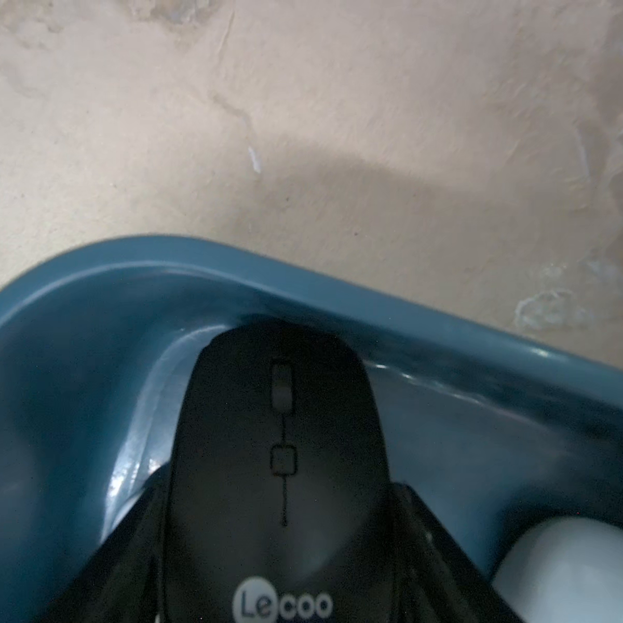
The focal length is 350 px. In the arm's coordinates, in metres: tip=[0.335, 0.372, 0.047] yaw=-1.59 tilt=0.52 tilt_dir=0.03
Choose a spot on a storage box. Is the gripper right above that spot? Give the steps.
Storage box: pixel (3, 378)
Going straight down, the gripper lands at: (282, 508)
Offset right in the picture ≈ -0.061 m
Offset up in the picture ≈ 0.035 m
Picture right, in the arm's axes = (cos(yaw), sin(yaw)) = (cos(-1.59), sin(-1.59)) = (-0.019, -1.000)
Picture up, in the arm's axes = (-sin(yaw), cos(yaw)) = (1.000, -0.019)
Move = offset right · picture right + offset up · picture up = -0.061 · (-0.019, -1.000) + 0.035 · (1.000, -0.019) = (0.036, 0.060) m
Target = tip + move = (0.335, 0.372) + (0.036, 0.060) = (0.371, 0.432) m
Length of the move = √(0.036² + 0.060²) = 0.070 m
Lined up (within 0.02 m)? 0.070 ≥ 0.02, so no
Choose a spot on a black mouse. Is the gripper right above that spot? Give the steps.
Black mouse: pixel (273, 411)
Going straight down, the gripper lands at: (282, 508)
Offset right in the picture ≈ -0.002 m
Offset up in the picture ≈ 0.027 m
Picture right, in the arm's axes = (cos(yaw), sin(yaw)) = (cos(-1.59), sin(-1.59)) = (-0.019, -1.000)
Picture up, in the arm's axes = (-sin(yaw), cos(yaw)) = (1.000, -0.019)
Move = offset right · picture right + offset up · picture up = -0.002 · (-0.019, -1.000) + 0.027 · (1.000, -0.019) = (0.027, 0.001) m
Target = tip + move = (0.335, 0.372) + (0.027, 0.001) = (0.362, 0.373) m
Length of the move = √(0.027² + 0.001²) = 0.027 m
Lined up (within 0.02 m)? 0.027 ≥ 0.02, so no
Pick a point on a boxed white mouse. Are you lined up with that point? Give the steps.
Boxed white mouse: pixel (586, 566)
Going straight down, the gripper lands at: (282, 508)
Offset right in the picture ≈ 0.087 m
Offset up in the picture ≈ -0.018 m
Picture right, in the arm's axes = (cos(yaw), sin(yaw)) = (cos(-1.59), sin(-1.59)) = (-0.019, -1.000)
Picture up, in the arm's axes = (-sin(yaw), cos(yaw)) = (1.000, -0.019)
Move = offset right · picture right + offset up · picture up = 0.087 · (-0.019, -1.000) + (-0.018) · (1.000, -0.019) = (-0.020, -0.087) m
Target = tip + move = (0.335, 0.372) + (-0.020, -0.087) = (0.315, 0.285) m
Length of the move = √((-0.020)² + (-0.087)²) = 0.089 m
Lined up (within 0.02 m)? 0.089 ≥ 0.02, so no
